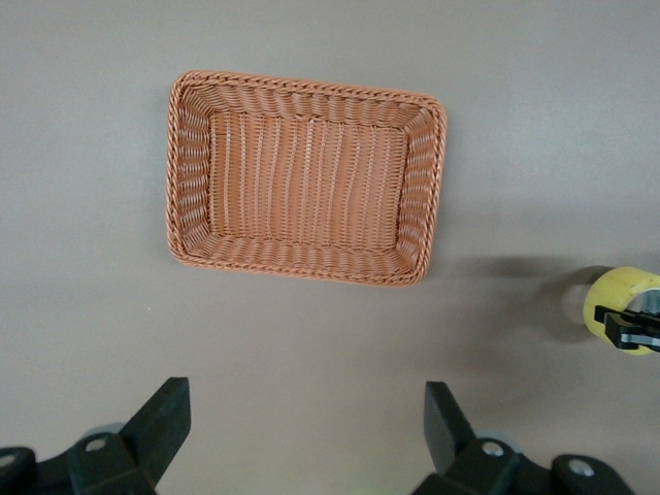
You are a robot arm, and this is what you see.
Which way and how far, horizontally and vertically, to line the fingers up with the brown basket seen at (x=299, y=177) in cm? left 3.7 centimetres, up 13.0 centimetres
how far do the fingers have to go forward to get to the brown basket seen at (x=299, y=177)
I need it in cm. 40.7 centimetres
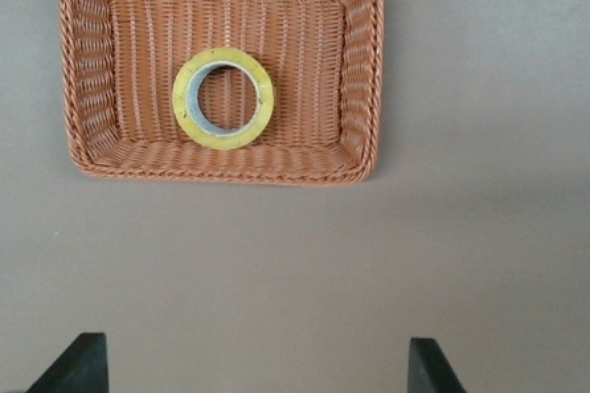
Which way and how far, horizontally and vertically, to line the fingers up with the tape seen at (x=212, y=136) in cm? left 7.8 centimetres, up 6.6 centimetres
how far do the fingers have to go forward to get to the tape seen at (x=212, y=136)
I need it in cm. 41.4 centimetres
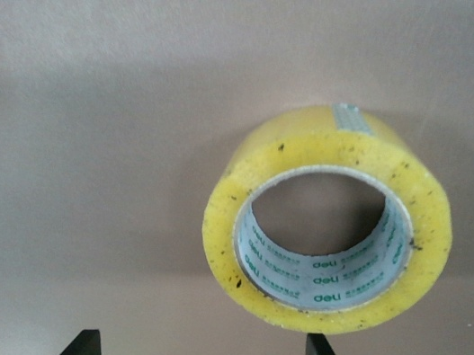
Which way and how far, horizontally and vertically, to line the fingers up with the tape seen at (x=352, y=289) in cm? right 7.8 centimetres, up 2.2 centimetres
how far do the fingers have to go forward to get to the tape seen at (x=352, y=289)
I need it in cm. 2.5 centimetres
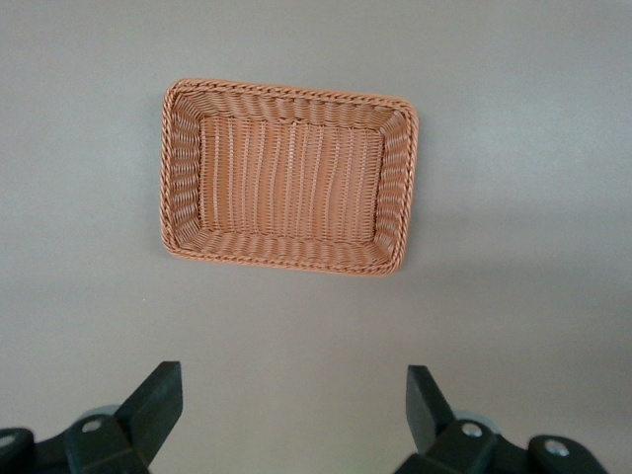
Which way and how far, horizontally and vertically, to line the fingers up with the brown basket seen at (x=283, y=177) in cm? left 4.3 centimetres, up 12.2 centimetres
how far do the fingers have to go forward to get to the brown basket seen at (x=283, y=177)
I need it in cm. 42.4 centimetres
